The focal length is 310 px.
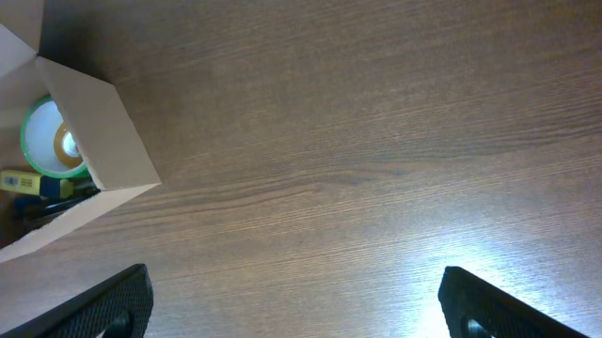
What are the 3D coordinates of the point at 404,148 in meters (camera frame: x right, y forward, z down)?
(0.120, 0.344, -0.021)

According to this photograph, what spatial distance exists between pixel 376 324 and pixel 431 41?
0.327m

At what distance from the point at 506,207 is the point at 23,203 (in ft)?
1.880

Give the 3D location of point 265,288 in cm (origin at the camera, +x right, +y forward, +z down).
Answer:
(-3.8, 35.7, 14.2)

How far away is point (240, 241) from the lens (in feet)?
1.180

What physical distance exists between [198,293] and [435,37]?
406 millimetres

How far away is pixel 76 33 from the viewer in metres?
0.376

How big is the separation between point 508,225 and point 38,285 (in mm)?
568

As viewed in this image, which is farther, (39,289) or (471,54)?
(39,289)

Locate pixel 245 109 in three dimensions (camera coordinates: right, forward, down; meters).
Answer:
(-0.062, 0.359, -0.069)

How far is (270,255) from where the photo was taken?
0.357m

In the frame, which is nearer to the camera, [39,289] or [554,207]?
[554,207]

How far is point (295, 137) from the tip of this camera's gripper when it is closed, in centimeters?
26.8

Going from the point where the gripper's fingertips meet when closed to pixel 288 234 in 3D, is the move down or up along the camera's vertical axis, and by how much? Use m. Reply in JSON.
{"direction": "down", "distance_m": 0.042}

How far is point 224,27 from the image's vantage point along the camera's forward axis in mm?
361

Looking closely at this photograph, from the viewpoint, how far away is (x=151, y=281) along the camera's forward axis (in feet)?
1.210

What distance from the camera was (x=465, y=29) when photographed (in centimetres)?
33.9

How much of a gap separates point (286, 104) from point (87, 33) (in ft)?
0.874

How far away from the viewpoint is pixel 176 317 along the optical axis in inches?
14.42

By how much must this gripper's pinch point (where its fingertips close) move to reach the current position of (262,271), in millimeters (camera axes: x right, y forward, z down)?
(-41, 263, 87)

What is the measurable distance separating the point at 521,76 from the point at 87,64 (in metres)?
0.511

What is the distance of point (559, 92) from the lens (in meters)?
0.330

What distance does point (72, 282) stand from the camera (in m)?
0.377

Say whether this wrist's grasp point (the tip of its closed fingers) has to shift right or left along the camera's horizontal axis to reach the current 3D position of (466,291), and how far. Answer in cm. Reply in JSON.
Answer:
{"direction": "right", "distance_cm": 4.5}
